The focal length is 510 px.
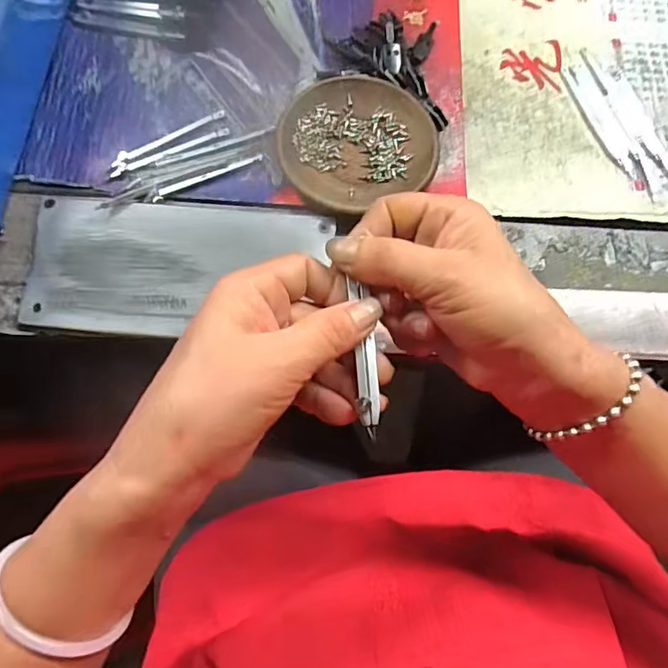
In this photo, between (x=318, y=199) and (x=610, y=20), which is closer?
(x=318, y=199)

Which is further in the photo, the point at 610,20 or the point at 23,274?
the point at 610,20

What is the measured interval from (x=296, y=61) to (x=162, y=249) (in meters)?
0.187

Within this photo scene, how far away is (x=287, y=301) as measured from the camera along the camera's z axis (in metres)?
0.238

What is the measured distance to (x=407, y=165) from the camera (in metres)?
0.370

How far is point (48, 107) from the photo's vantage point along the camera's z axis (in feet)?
1.237

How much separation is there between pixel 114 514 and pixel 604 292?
1.077ft

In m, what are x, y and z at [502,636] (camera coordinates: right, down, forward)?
(0.100, 0.179, 0.302)

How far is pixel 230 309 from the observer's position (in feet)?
0.707

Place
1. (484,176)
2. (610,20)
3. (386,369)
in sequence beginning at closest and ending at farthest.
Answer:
1. (386,369)
2. (484,176)
3. (610,20)

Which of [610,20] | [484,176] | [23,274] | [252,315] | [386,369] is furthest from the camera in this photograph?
[610,20]

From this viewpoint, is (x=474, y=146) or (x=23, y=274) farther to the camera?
(x=474, y=146)

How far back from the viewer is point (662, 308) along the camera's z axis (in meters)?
0.351

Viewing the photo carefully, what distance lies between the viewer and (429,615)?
12.29 inches

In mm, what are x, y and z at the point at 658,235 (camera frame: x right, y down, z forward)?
(234, -71, 367)

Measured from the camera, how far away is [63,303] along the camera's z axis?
1.086 ft

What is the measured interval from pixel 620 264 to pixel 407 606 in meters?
0.274

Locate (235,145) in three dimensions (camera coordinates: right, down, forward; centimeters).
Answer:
(-7.3, -14.0, 37.7)

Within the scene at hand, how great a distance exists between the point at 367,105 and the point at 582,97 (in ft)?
0.558

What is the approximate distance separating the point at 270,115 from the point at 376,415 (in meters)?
0.264

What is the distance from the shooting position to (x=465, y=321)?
225 millimetres

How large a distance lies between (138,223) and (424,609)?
31.5 cm

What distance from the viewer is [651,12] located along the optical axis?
1.403 feet
